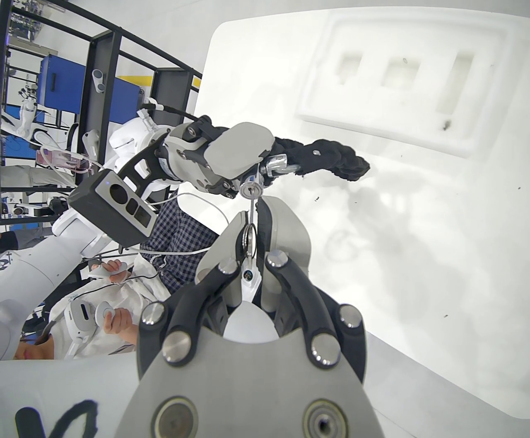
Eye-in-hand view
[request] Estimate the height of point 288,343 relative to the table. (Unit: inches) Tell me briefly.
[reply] It's 15.0 in up.
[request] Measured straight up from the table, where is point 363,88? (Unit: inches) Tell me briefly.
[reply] It's 0.9 in up.
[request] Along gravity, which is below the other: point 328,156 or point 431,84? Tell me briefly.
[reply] It's point 431,84.
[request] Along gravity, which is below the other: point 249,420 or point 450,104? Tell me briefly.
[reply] It's point 450,104.
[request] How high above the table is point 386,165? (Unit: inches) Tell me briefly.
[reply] It's 0.0 in up.
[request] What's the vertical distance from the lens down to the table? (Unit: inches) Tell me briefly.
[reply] The camera is at 17.1 in.
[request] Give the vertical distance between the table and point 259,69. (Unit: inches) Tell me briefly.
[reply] Its height is 0.0 in.
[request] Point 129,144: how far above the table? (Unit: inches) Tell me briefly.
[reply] It's 11.8 in up.
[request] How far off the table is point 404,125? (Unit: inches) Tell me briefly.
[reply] Its height is 1.0 in.
